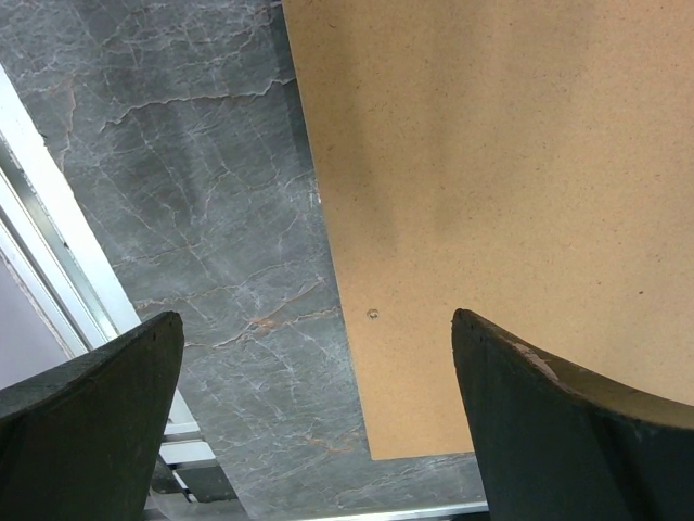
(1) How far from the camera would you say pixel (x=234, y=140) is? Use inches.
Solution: Approx. 6.2in.
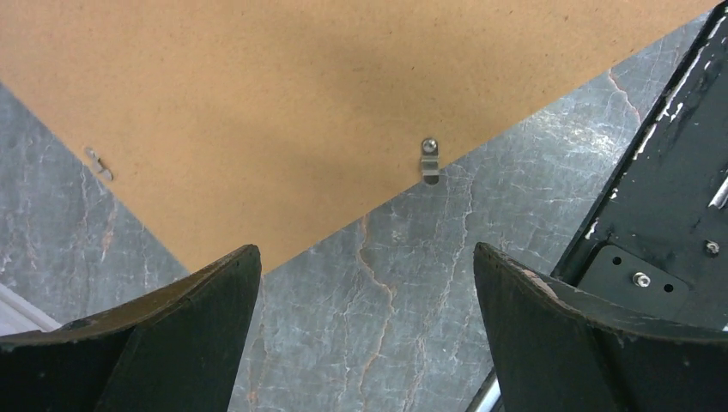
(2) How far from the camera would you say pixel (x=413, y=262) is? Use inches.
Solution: Approx. 12.3in.
